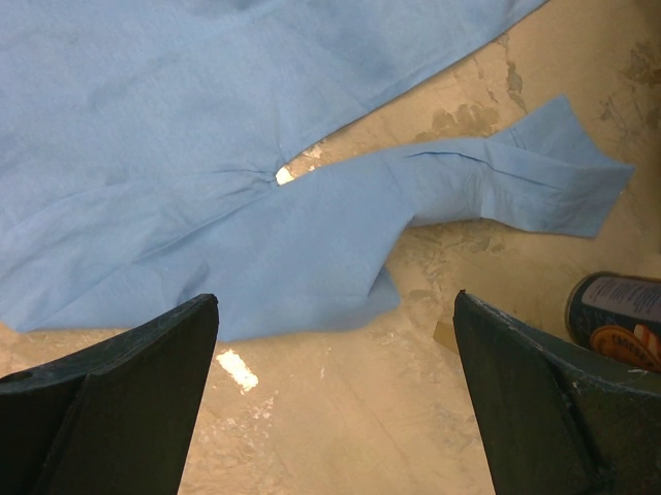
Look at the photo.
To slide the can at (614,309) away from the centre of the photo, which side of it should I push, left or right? Left
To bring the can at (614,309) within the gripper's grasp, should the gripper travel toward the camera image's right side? Yes
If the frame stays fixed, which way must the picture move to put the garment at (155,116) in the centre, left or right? Right
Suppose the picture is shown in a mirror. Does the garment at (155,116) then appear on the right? Yes
